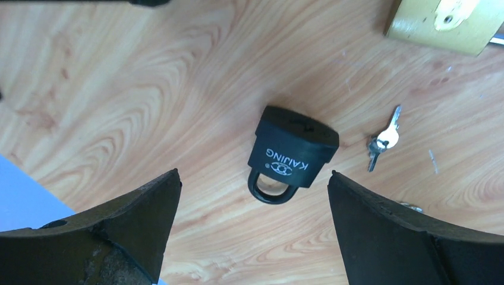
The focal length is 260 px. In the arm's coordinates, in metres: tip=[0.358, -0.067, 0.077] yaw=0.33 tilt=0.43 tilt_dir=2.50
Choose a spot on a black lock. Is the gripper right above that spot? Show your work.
Black lock: at (296, 145)
Where the gripper would land: (267, 143)
Offset right in the image ≈ 0.020 m
Offset up in the image ≈ 0.003 m
Image right, in the arm's axes = (cos(yaw), sin(yaw)) = (cos(0.33), sin(0.33)) = (0.946, 0.324)
Image up, in the arm's axes = (-sin(yaw), cos(yaw)) = (-0.324, 0.946)
Move = offset right × image right + offset up × image up = 0.020 × (0.946, 0.324) + 0.003 × (-0.324, 0.946) = (0.018, 0.009) m
Goal = tip + move = (0.358, -0.067) + (0.018, 0.009) = (0.376, -0.058) m
Distance to move = √(0.018² + 0.009²) = 0.02012 m
Lined up (within 0.02 m)? 0.02012 ≥ 0.02, so no
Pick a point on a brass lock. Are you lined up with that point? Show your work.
Brass lock: at (456, 25)
Where the gripper would land: (267, 143)
Offset right in the image ≈ 0.093 m
Offset up in the image ≈ 0.080 m
Image right, in the arm's axes = (cos(yaw), sin(yaw)) = (cos(0.33), sin(0.33)) = (0.946, 0.324)
Image up, in the arm's axes = (-sin(yaw), cos(yaw)) = (-0.324, 0.946)
Move = offset right × image right + offset up × image up = 0.093 × (0.946, 0.324) + 0.080 × (-0.324, 0.946) = (0.062, 0.106) m
Goal = tip + move = (0.358, -0.067) + (0.062, 0.106) = (0.420, 0.039) m
Distance to move = √(0.062² + 0.106²) = 0.123 m
Lined up (within 0.02 m)? 0.123 ≥ 0.02, so no
